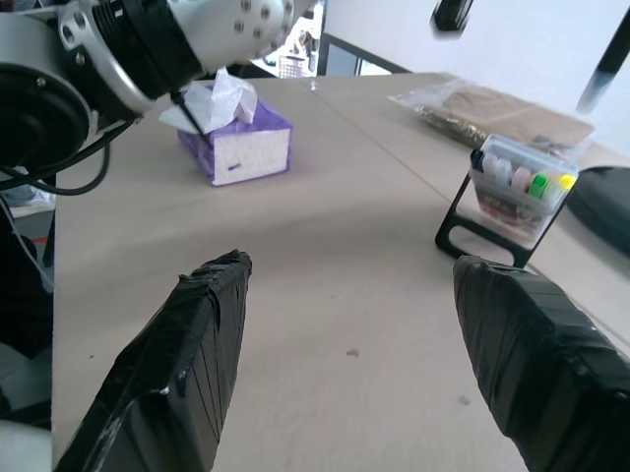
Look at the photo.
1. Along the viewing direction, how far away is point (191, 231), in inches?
12.8
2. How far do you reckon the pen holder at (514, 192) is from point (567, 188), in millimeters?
34
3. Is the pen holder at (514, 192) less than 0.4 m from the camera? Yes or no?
yes
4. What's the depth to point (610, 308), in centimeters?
31.2
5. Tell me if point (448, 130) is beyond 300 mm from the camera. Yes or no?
yes
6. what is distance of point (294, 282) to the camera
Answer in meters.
0.290
